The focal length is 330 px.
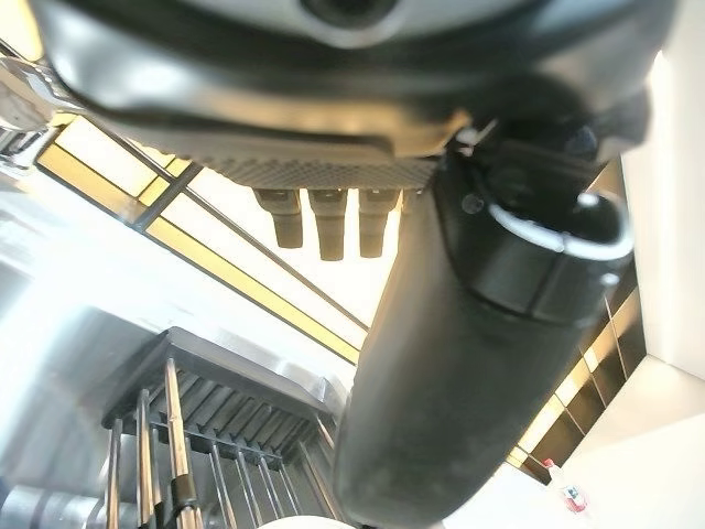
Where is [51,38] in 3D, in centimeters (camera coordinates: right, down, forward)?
(-3.9, -3.0, 4.0)

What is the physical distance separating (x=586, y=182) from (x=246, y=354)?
365 millimetres

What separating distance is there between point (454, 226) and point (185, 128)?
0.045m

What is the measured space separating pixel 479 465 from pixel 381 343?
0.109 feet

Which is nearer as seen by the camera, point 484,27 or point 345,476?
point 484,27

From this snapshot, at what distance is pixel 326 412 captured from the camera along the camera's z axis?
41.5 cm

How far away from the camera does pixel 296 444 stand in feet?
1.286

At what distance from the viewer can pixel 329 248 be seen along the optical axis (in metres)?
0.149

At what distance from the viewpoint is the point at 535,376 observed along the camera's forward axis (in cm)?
6.0

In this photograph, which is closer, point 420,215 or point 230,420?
point 420,215

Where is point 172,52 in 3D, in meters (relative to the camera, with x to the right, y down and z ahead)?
(-0.024, -0.028, 0.042)

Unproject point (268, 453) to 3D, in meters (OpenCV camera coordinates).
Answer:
(-0.108, 0.189, 0.368)

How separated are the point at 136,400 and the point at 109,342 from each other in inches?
2.11

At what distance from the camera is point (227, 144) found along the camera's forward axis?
0.190ft

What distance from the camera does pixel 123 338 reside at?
0.287m

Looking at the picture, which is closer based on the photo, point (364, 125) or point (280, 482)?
point (364, 125)

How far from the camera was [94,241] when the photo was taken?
0.269 meters

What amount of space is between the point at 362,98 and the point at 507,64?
0.064 ft

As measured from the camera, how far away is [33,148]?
8.93 inches

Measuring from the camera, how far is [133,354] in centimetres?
29.3

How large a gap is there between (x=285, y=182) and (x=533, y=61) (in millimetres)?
53

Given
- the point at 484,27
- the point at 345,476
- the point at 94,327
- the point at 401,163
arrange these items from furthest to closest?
the point at 94,327, the point at 345,476, the point at 401,163, the point at 484,27

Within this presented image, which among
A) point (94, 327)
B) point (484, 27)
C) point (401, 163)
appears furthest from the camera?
point (94, 327)
